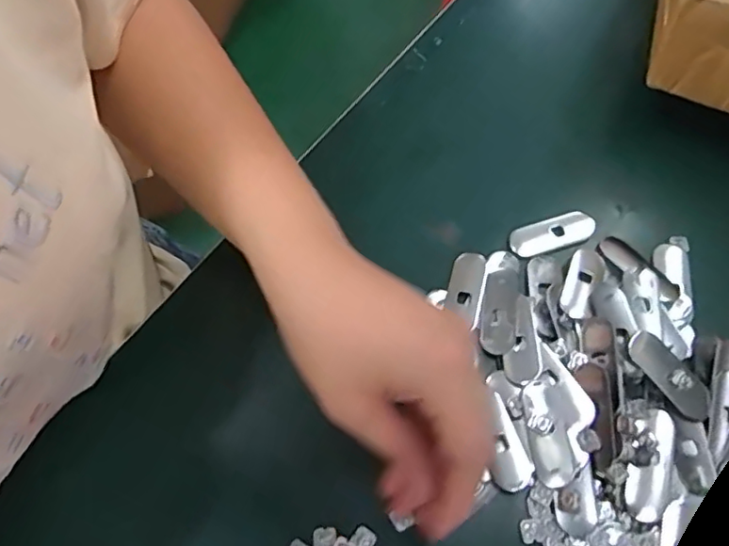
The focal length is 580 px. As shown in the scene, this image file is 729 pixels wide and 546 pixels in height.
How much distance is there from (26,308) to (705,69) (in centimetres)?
35.1

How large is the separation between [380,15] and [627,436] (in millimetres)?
1367

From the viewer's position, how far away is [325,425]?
30.7cm

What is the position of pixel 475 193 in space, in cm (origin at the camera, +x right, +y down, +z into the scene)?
(6.8, -4.9, 35.8)

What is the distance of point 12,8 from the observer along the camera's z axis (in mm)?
203

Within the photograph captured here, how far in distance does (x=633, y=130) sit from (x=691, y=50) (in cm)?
7.3

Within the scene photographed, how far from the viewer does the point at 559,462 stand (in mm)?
279

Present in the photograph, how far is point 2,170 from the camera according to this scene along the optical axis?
0.188 metres

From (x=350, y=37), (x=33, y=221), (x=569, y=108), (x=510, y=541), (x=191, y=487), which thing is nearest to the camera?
(x=33, y=221)

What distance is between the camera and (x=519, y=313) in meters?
0.311

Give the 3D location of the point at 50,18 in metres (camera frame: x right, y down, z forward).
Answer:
(-0.121, -0.098, 0.223)

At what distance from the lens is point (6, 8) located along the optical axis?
20.0 centimetres

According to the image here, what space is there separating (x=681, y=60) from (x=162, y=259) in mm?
348

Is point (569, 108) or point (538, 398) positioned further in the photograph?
point (569, 108)

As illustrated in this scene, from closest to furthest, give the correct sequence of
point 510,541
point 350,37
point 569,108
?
point 510,541, point 569,108, point 350,37

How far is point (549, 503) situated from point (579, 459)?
0.083 feet

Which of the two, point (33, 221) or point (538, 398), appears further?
point (538, 398)

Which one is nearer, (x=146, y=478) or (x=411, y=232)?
(x=146, y=478)

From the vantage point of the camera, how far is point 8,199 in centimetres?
19.0

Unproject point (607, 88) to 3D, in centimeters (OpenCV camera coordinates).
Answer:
(16.6, -12.7, 39.7)

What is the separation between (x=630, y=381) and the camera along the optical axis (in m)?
0.289

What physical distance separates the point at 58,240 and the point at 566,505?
0.807ft

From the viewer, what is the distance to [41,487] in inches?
11.27
